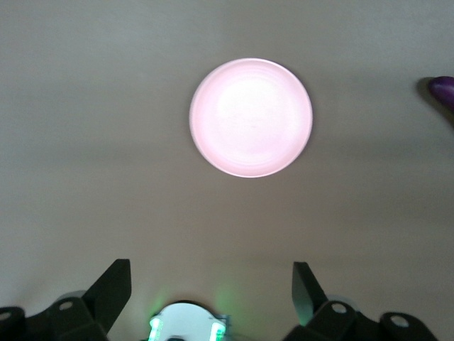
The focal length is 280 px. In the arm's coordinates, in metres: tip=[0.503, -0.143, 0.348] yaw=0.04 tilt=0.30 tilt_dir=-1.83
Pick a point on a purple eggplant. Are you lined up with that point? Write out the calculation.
Purple eggplant: at (440, 87)
Going straight down, the gripper lands at: (240, 137)
Offset right in the image: about 0.297 m
Offset up in the image: about 0.083 m
Image right, in the arm's axes = (cos(yaw), sin(yaw)) = (cos(0.04), sin(0.04)) = (0.999, 0.040)
Image up, in the arm's axes = (-sin(yaw), cos(yaw)) = (-0.040, 0.999)
Move = offset right * image right + offset up * image up = 0.297 * (0.999, 0.040) + 0.083 * (-0.040, 0.999) = (0.293, 0.095) m
New position = tip + move = (0.503, -0.143) + (0.293, 0.095) = (0.796, -0.048) m
Length of the move = sqrt(0.293^2 + 0.095^2) = 0.308 m
Lined up (within 0.02 m)? 0.308 >= 0.02, so no
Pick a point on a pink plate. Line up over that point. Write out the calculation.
Pink plate: at (251, 115)
Going straight down, the gripper lands at: (240, 137)
Offset right in the image: about 0.020 m
Offset up in the image: about 0.038 m
Image right, in the arm's axes = (cos(yaw), sin(yaw)) = (cos(0.04), sin(0.04)) = (0.999, 0.040)
Image up, in the arm's axes = (-sin(yaw), cos(yaw)) = (-0.040, 0.999)
Move = offset right * image right + offset up * image up = 0.020 * (0.999, 0.040) + 0.038 * (-0.040, 0.999) = (0.018, 0.039) m
New position = tip + move = (0.503, -0.143) + (0.018, 0.039) = (0.521, -0.104) m
Length of the move = sqrt(0.018^2 + 0.039^2) = 0.043 m
Lined up already (within 0.02 m)? 0.043 >= 0.02, so no
